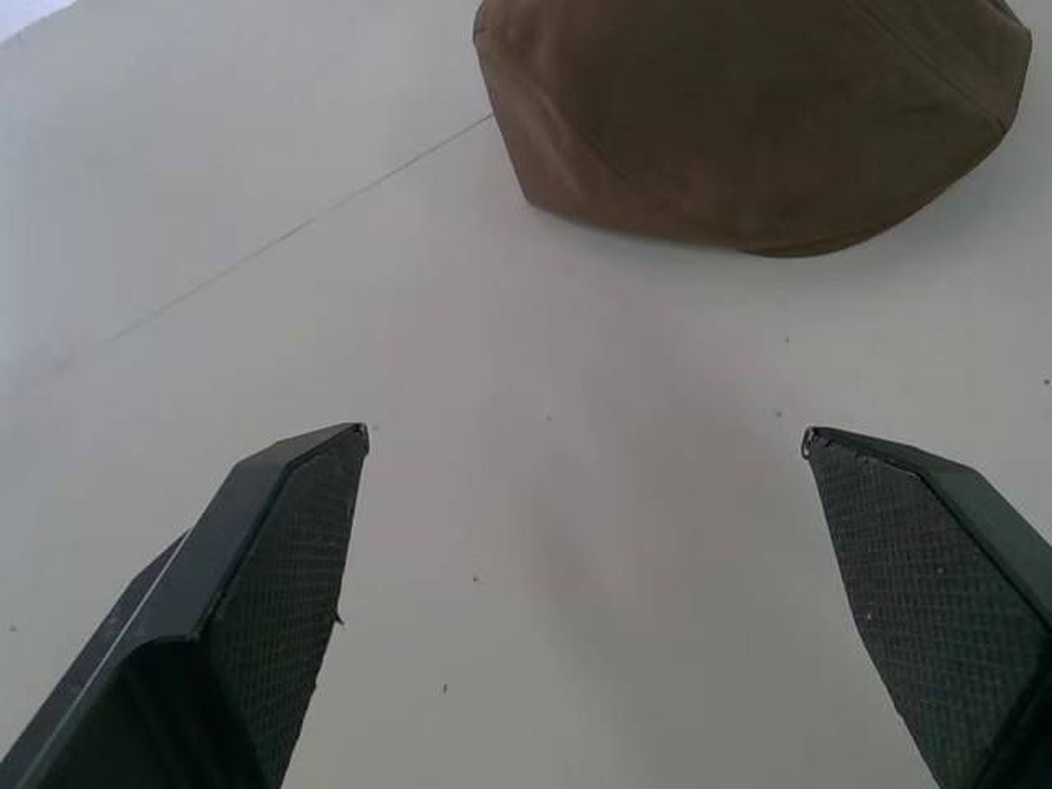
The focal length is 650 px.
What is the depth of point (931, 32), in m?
0.23
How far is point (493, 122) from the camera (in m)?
0.34
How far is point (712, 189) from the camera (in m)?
0.25
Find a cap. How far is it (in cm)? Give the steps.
Location: (755, 109)
Endpoints: (500, 129), (1010, 129)
Size in pixels = 1010 - 500 = 510 px
True size ~ 19.6 cm
Distance from the camera = focal length * true size / size in pixels = 650 * 19.6 / 510 = 25.0 cm
